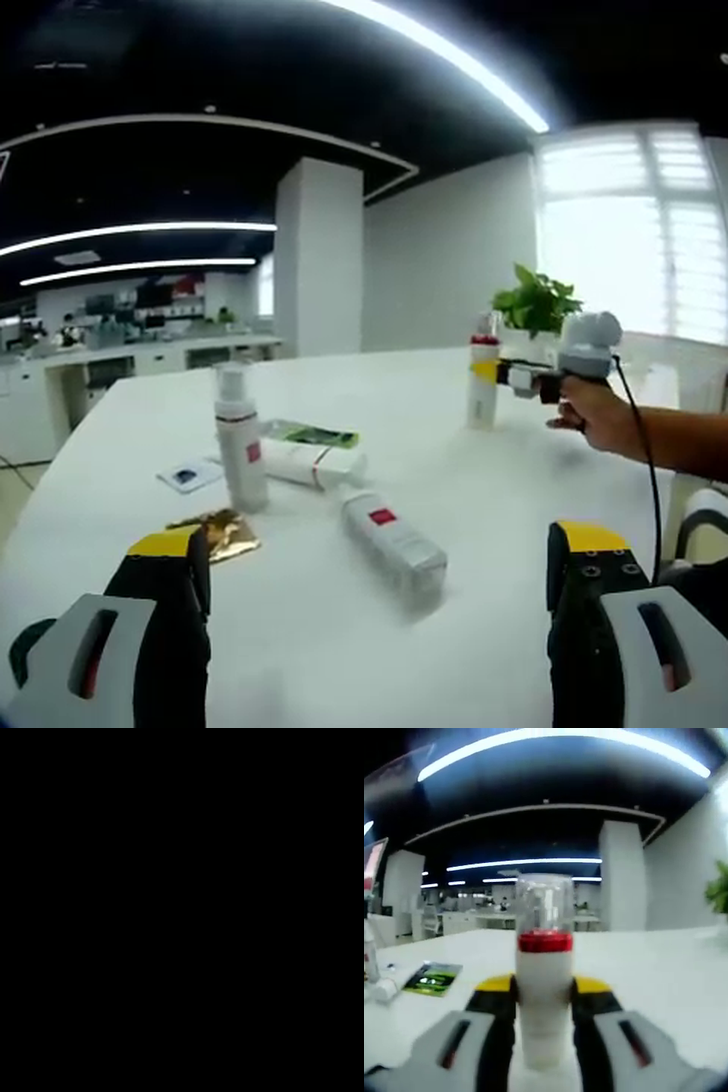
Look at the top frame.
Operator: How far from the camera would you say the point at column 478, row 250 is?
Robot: 272.9 cm
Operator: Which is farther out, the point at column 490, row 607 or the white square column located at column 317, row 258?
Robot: the white square column located at column 317, row 258
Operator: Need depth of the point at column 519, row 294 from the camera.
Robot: 104.2 cm
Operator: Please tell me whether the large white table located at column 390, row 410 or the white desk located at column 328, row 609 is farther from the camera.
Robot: the large white table
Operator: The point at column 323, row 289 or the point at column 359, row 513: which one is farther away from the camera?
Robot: the point at column 323, row 289
